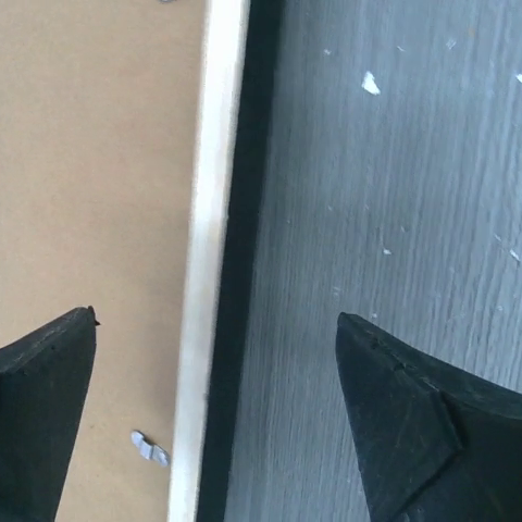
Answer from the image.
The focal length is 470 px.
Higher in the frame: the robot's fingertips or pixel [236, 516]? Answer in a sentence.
The robot's fingertips are higher in the frame.

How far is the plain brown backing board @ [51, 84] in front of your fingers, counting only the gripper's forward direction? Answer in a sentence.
To be level with the plain brown backing board, the gripper must still advance 197 mm.

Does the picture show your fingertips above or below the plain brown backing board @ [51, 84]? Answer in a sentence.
In the picture, the fingertips are below the plain brown backing board @ [51, 84].

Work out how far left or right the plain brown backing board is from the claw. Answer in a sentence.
With respect to the gripper tips, the lateral displacement of the plain brown backing board is 106 mm left.

